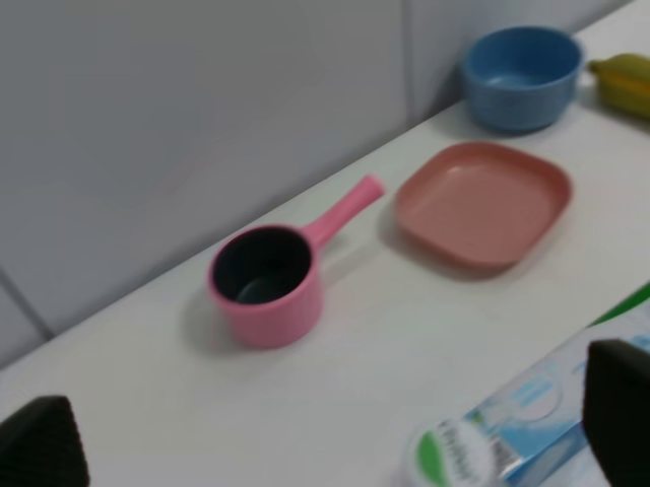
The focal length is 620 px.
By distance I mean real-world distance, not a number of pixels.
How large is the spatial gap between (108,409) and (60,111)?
0.210 metres

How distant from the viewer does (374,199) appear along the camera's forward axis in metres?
0.490

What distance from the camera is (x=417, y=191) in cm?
55.2

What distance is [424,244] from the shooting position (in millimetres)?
511

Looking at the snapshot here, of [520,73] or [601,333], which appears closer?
[601,333]

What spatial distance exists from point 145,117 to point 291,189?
16.4cm

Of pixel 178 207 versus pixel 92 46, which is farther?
pixel 178 207

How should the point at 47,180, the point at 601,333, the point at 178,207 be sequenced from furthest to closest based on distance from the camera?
the point at 178,207
the point at 47,180
the point at 601,333

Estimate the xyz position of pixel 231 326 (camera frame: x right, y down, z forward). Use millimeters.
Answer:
(-71, 66, 470)

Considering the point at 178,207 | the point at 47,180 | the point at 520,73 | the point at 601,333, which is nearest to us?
the point at 601,333

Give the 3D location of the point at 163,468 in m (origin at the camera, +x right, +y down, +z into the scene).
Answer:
(-0.104, 0.149, 0.404)

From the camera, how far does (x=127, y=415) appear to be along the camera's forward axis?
43.6 cm

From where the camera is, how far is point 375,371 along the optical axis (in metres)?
0.438

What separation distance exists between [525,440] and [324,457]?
125mm

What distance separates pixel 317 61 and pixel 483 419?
310mm

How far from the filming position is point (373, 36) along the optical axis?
0.533m

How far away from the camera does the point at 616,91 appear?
0.575 meters

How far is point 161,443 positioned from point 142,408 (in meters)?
0.034

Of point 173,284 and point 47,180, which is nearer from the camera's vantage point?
point 47,180

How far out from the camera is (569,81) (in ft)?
1.815

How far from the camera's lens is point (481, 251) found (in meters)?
0.500

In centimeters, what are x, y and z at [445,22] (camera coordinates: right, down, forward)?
(11.3, -20.1, 57.7)

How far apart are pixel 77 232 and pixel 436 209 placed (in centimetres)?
29.5
